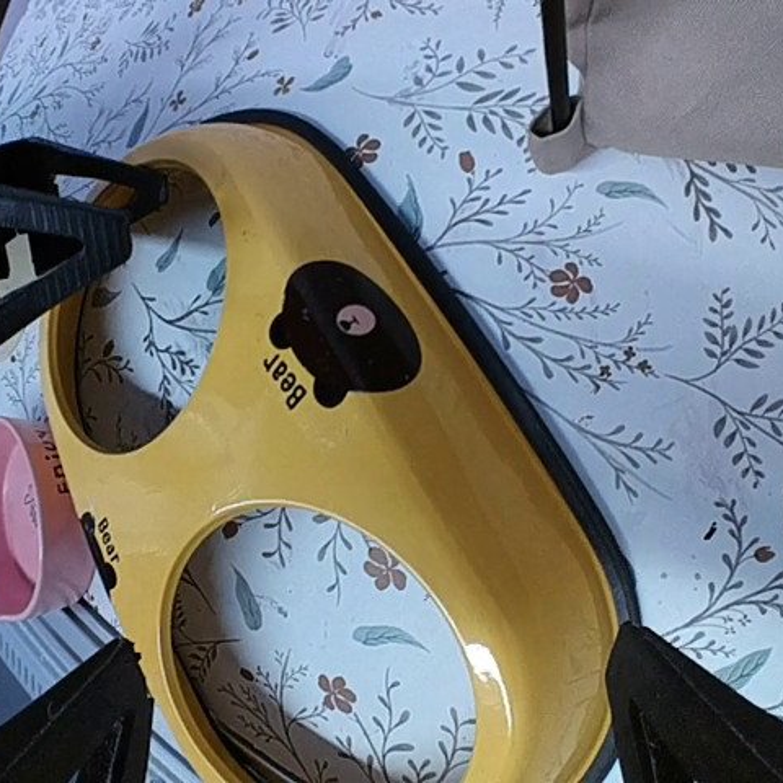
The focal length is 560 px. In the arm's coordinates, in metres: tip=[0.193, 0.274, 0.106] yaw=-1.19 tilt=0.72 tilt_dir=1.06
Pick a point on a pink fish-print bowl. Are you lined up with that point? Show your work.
Pink fish-print bowl: pixel (13, 521)
Spot straight below the gripper: (476, 599)
Gap right in the image: about -0.334 m
Gap up in the image: about -0.011 m, ignoring height (the point only appears above the landing spot because of the viewpoint)
Image right, in the arm's axes = (cos(yaw), sin(yaw)) = (cos(-1.19), sin(-1.19)) = (0.372, -0.928)
Image up, in the arm's axes = (-sin(yaw), cos(yaw)) = (0.928, 0.372)
Move = gap right * image right + gap up * image up = -0.334 * (0.372, -0.928) + (-0.011) * (0.928, 0.372) = (-0.134, 0.306) m
Target = tip + move = (0.193, 0.274) + (-0.134, 0.306) = (0.059, 0.580) m
Distance to move = sqrt((-0.134)^2 + 0.306^2) = 0.334 m
Lined up (within 0.02 m)? 0.334 >= 0.02, so no
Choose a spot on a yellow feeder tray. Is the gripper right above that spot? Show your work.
Yellow feeder tray: pixel (358, 400)
Spot straight below the gripper: (476, 599)
Gap right in the image: about -0.034 m
Gap up in the image: about 0.056 m
Image right, in the arm's axes = (cos(yaw), sin(yaw)) = (cos(-1.19), sin(-1.19)) = (0.372, -0.928)
Image up, in the arm's axes = (-sin(yaw), cos(yaw)) = (0.928, 0.372)
Move = gap right * image right + gap up * image up = -0.034 * (0.372, -0.928) + 0.056 * (0.928, 0.372) = (0.039, 0.052) m
Target = tip + move = (0.193, 0.274) + (0.039, 0.052) = (0.232, 0.326) m
Distance to move = sqrt(0.039^2 + 0.052^2) = 0.065 m
Lined up (within 0.02 m)? 0.065 >= 0.02, so no
